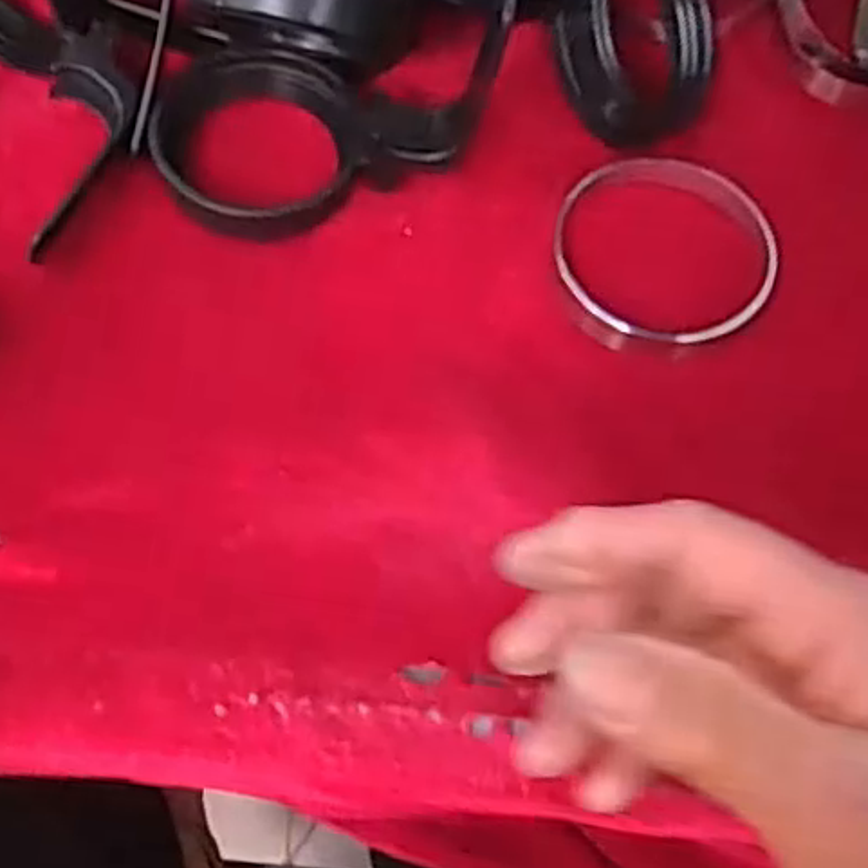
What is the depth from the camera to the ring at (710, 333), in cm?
36.4
